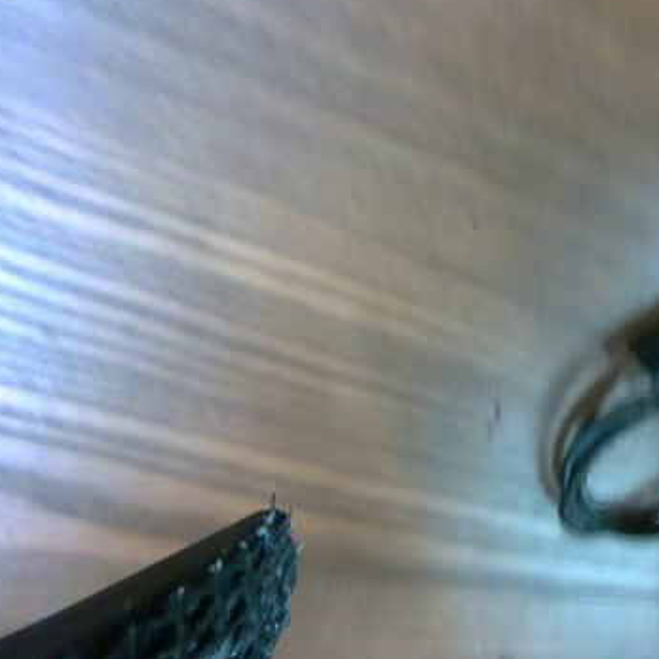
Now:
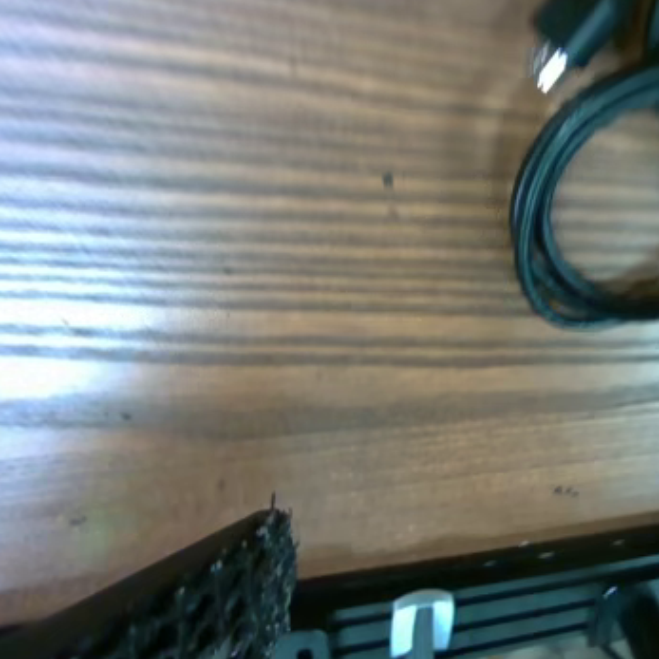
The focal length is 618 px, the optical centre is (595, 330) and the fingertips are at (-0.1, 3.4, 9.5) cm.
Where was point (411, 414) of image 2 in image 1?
[428, 577]
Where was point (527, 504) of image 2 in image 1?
out of view
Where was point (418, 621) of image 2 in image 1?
out of view
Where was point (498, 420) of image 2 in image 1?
[486, 592]
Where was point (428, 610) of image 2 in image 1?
out of view
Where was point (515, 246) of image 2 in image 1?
[561, 469]
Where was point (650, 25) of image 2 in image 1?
out of view
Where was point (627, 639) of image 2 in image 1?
out of view
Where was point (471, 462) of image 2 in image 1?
[451, 622]
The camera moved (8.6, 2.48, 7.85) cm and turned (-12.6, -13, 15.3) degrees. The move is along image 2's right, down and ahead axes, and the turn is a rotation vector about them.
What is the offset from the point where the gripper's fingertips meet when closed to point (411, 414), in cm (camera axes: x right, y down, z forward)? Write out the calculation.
Same point in image 1: (428, 577)
Lens distortion: small
Without the rotation = (428, 577) rotated by (12.6, 13, -15.3) degrees = (624, 441)
Disparity in x = 624 − 411 = 213 px
Pixels from centre = 624 − 595 = 29 px
Depth = (focal length × move right − pixels from centre × move ahead) / disparity = (618 × 8.6 − 29 × 7.85) / 213 = (5314.8 − 227.65) / 213 = 5087.15 / 213 = 23.9 cm
Right of the camera = (x − centre x) × depth / focal length = (411 − 595) × 23.9 / 618 = -7.1 cm
Down from the camera = (y − centre y) × depth / focal length = (414 − 330) × 23.9 / 618 = 3.2 cm
From the fingertips = (right, down, depth) − fingertips = (-7.1, 3.2, 23.9) − (-0.1, 3.4, 9.5) = (-7.0, -0.2, 14.4) cm
Would the fingertips close on that exact spot? no
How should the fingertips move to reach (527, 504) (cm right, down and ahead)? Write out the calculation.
Same point in image 1: out of view, so can't triangulate
Depth ≈ 29.0 cm
Right of the camera = (x − centre x) × depth / focal length = (527 − 595) × 29.0 / 618 = -3.2 cm
Down from the camera = (y − centre y) × depth / focal length = (504 − 330) × 29.0 / 618 = 8.2 cm
From the fingertips = (right, down, depth) − fingertips = (-3.2, 8.2, 29.0) − (-0.1, 3.4, 9.5) = (-3.1, 4.8, 19.5) cm
Would the fingertips close on that exact spot? no
